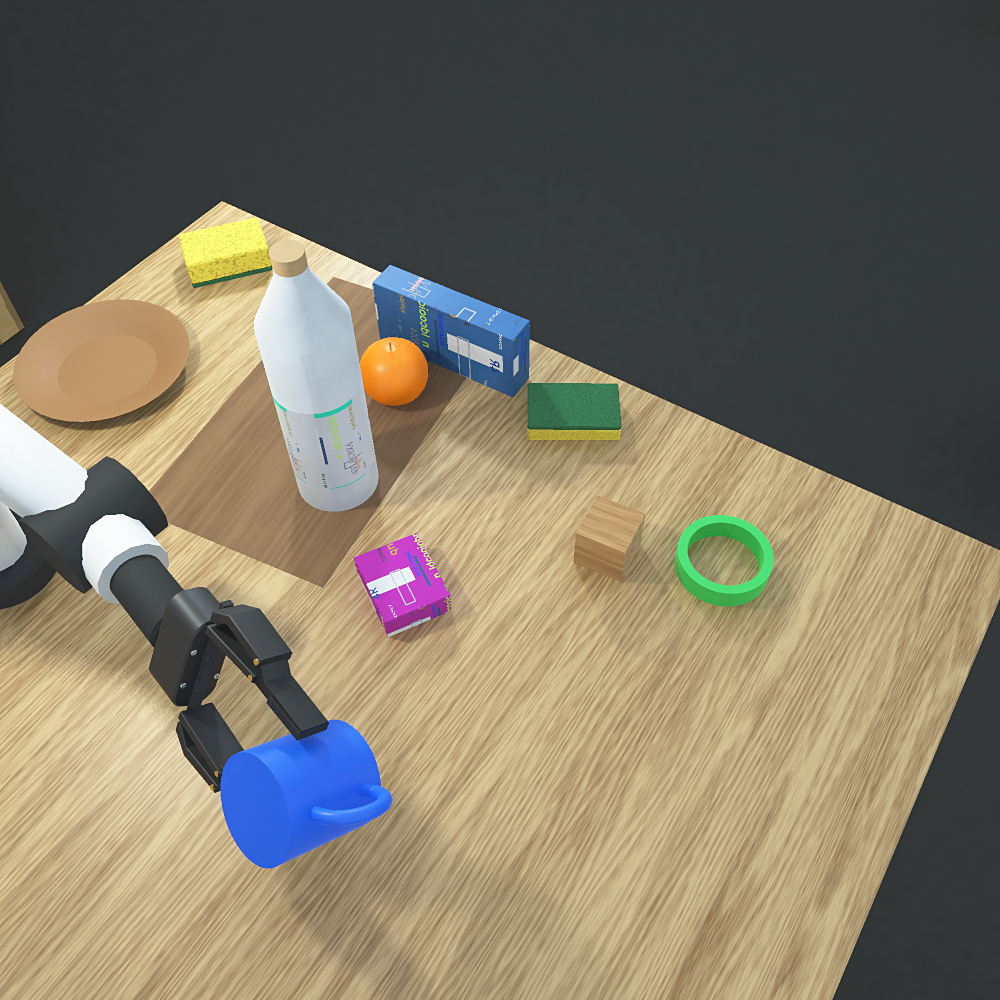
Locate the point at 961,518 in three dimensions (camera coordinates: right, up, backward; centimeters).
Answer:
(89.1, -3.6, -192.2)

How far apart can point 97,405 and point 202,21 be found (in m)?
2.437

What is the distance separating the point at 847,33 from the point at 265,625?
300.9cm

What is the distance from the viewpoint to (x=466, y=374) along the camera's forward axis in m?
1.174

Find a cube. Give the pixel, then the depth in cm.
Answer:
(608, 538), 97.4 cm

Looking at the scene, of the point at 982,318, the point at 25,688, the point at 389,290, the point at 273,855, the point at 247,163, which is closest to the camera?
the point at 273,855

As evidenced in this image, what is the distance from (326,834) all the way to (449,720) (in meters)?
0.251

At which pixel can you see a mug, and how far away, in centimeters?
(300,793), 65.6 centimeters

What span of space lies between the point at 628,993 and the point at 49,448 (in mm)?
641

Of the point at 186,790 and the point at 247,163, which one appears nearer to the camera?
the point at 186,790

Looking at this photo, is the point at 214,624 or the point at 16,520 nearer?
the point at 214,624

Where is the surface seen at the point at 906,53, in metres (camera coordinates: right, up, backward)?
(1.204, 1.322, -2.947)

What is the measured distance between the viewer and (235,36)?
3047mm

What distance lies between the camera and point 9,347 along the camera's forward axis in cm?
223.5

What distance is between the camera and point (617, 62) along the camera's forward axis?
9.626 feet

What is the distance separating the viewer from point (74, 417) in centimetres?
112.1

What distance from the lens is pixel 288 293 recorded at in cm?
85.4

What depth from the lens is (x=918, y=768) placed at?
0.884 metres

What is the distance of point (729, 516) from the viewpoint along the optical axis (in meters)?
1.023
